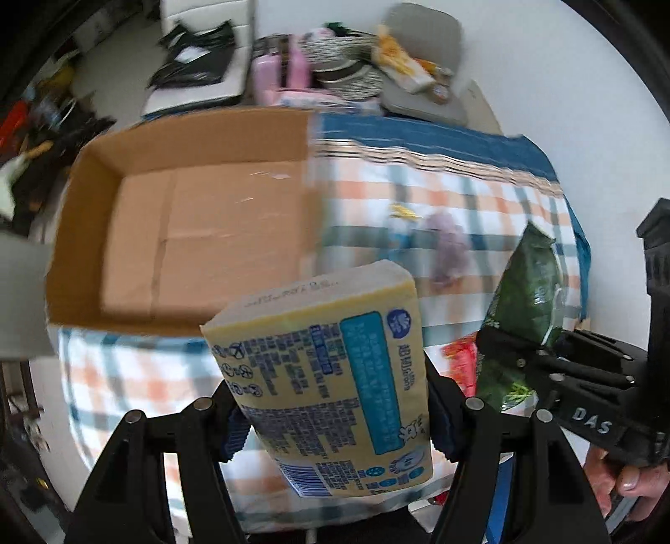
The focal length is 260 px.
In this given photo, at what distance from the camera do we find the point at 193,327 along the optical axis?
0.279 m

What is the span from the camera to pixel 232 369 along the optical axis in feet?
0.240

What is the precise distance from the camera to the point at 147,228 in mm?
284

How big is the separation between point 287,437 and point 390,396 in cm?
4.0

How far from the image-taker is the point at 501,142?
1.414ft

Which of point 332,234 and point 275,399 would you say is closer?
point 275,399

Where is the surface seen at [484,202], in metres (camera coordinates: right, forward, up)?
(0.262, 0.388, 0.147)

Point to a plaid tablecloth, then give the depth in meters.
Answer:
[460,188], 0.386 meters

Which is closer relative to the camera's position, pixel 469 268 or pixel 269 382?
pixel 269 382

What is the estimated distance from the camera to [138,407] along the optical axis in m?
0.239

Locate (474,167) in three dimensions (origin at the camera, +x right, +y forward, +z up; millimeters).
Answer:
(259, 399, 222)

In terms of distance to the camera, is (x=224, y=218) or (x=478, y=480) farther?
(x=224, y=218)

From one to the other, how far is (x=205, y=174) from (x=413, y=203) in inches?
12.24

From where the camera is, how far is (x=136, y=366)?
24.3 centimetres

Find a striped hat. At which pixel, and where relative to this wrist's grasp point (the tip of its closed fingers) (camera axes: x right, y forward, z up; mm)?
[347,71], offset (37, 580, 825)

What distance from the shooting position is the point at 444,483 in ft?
1.045

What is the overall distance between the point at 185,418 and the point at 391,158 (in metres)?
0.415

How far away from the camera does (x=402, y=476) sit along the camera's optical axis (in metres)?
0.085

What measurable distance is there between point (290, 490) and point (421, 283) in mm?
347
